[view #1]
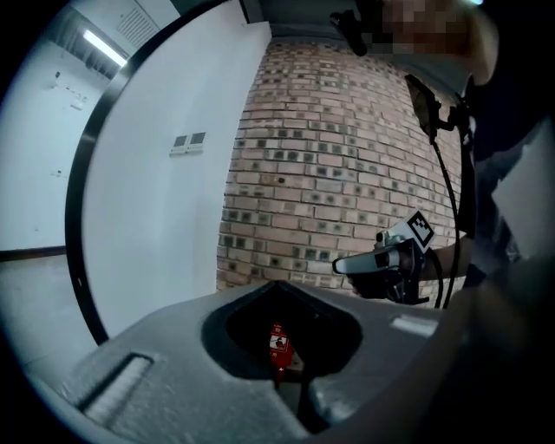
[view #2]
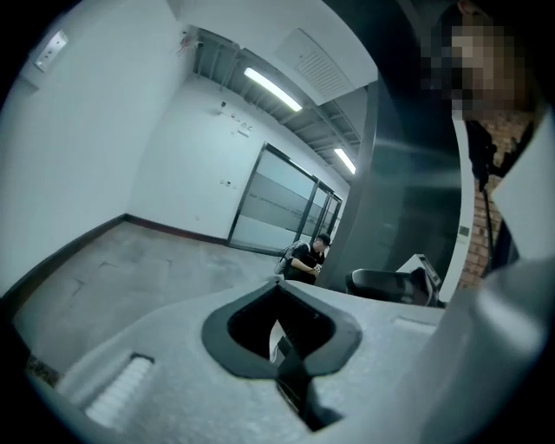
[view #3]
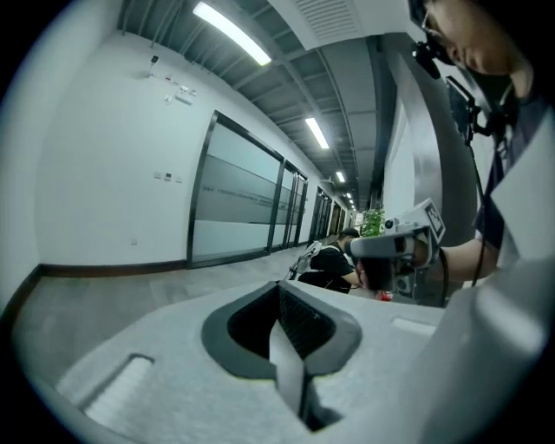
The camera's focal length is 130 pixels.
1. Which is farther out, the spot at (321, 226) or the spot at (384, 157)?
the spot at (321, 226)
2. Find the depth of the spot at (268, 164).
2898 millimetres
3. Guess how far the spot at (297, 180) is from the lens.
3934 millimetres
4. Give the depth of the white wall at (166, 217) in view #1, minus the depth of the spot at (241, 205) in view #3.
-2051 millimetres
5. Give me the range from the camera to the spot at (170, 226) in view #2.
2100 millimetres
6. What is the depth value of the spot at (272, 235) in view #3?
3321 millimetres
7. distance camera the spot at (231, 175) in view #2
2594 millimetres
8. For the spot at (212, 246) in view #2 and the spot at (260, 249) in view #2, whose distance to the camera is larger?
the spot at (260, 249) in view #2
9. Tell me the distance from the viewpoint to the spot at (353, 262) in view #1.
179 millimetres
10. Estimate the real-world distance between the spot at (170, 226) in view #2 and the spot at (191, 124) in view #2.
2020 millimetres
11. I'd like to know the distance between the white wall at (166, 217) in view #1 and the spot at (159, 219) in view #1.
31 millimetres
